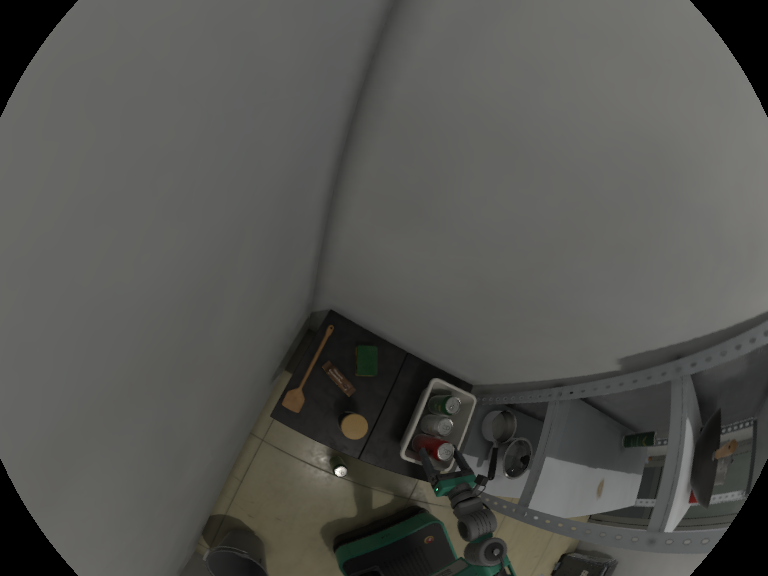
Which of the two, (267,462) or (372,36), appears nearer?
(372,36)

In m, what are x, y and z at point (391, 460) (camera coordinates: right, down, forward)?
(0.024, 0.553, 0.682)

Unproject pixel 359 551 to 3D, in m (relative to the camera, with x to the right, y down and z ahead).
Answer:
(-0.103, 1.102, 0.642)

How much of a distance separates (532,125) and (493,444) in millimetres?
1072

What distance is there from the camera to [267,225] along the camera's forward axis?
0.23m

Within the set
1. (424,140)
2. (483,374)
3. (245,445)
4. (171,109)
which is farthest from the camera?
(245,445)

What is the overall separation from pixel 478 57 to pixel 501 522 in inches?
82.71

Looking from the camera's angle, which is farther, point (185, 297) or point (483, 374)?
point (483, 374)

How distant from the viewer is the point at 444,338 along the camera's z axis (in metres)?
0.64

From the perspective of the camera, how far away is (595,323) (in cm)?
34.0

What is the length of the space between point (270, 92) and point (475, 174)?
227 mm

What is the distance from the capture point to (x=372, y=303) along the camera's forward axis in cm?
65.1

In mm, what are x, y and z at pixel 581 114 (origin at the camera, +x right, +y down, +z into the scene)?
(182, -160, 143)

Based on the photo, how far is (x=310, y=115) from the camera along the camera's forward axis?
176mm

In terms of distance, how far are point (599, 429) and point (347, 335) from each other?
982 millimetres

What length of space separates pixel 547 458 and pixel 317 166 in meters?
0.82

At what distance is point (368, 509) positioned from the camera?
3.033ft

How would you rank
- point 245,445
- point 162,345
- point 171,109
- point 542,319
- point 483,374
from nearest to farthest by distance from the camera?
point 171,109
point 162,345
point 542,319
point 483,374
point 245,445

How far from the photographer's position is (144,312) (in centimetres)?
10.9

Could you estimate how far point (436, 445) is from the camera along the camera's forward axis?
595 mm

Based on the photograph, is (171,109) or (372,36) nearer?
(171,109)

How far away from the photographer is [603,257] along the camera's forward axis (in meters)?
0.24

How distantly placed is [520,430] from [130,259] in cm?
127.1
